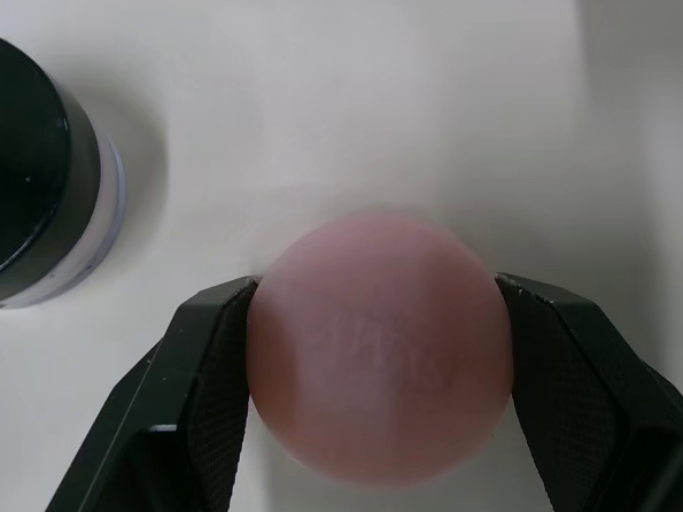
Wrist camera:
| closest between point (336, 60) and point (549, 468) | point (549, 468) |
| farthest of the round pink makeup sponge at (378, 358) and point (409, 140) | point (409, 140) |
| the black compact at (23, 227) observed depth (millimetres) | 77 |
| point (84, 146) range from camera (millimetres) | 86 |
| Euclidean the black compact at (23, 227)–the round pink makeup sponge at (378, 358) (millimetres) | 65 |
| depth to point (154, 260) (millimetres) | 104 |
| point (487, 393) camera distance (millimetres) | 78 |
